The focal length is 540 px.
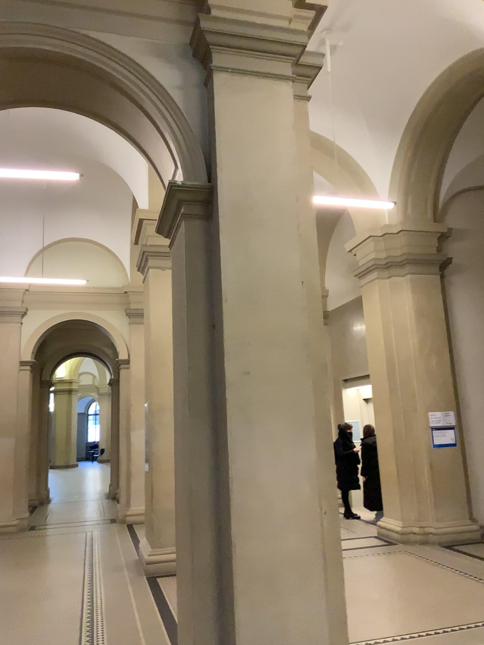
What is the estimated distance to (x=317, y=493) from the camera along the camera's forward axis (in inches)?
121

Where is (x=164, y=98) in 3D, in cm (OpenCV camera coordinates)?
(-50, -141, 347)

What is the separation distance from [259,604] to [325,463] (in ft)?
2.77

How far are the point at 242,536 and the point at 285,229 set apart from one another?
179cm

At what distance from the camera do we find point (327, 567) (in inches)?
121

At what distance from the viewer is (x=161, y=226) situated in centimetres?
348

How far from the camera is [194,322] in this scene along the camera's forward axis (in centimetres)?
320

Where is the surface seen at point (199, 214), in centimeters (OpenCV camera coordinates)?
(-26, -63, 332)

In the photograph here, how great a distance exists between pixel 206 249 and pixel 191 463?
1277mm

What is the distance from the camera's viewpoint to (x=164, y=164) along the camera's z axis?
4.04m

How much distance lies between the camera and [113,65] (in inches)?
134

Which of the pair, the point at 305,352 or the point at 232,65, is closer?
the point at 305,352

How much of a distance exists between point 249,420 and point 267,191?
4.63 feet

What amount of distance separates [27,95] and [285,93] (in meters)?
1.78

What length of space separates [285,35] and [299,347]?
6.72 feet

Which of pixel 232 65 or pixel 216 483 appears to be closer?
pixel 216 483

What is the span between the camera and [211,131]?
3371 millimetres

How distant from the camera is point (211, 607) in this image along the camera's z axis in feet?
9.68

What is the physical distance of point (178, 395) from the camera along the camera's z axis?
320 centimetres

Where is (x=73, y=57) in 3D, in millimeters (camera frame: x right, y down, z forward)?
(-1062, -1631, 3391)
